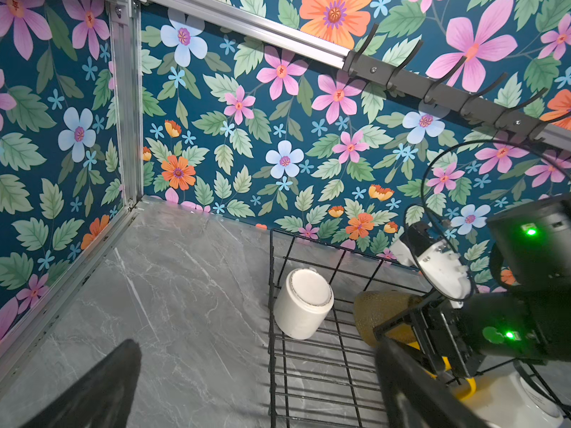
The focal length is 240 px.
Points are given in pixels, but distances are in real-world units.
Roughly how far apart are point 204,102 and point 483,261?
853 millimetres

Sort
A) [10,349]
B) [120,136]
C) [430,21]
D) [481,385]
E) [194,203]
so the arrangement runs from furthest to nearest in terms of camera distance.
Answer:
1. [194,203]
2. [120,136]
3. [430,21]
4. [481,385]
5. [10,349]

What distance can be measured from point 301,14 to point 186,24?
0.678ft

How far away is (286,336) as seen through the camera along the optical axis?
0.428 meters

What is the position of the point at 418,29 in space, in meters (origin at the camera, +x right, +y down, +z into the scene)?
(0.224, -0.297, 0.437)

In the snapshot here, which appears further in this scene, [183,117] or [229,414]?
[183,117]

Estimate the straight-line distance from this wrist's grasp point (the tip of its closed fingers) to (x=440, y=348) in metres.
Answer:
0.255

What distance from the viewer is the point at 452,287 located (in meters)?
0.270

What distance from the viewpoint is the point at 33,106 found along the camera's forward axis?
0.288m

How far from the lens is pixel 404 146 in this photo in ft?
1.838

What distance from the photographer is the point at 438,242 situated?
0.963 ft

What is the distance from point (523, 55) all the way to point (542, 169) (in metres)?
0.262

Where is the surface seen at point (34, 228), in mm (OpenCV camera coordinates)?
(-383, 20, 326)

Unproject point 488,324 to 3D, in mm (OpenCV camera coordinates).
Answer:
(189, 98, 245)

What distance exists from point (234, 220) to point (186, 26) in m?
0.397

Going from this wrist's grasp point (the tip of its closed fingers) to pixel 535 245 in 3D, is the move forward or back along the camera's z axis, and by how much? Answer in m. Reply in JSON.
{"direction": "forward", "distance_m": 0.120}

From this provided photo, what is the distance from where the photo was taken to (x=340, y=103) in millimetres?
508

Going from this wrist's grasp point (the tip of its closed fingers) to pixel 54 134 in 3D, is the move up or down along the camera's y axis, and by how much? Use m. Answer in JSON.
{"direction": "up", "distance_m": 0.164}

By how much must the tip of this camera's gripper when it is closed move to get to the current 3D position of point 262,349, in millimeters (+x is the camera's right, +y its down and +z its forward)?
(-31, 160, 300)

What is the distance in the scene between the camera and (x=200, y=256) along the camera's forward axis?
49.3 centimetres

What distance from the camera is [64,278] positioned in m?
0.373

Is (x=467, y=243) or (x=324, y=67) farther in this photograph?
(x=467, y=243)

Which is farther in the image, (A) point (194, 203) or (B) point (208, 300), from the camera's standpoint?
(A) point (194, 203)

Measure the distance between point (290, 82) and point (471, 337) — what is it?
1.509 feet

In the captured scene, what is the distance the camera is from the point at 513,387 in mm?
347

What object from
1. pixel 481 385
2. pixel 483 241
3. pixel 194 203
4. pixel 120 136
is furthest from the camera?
pixel 483 241

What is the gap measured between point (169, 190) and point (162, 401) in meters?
0.439
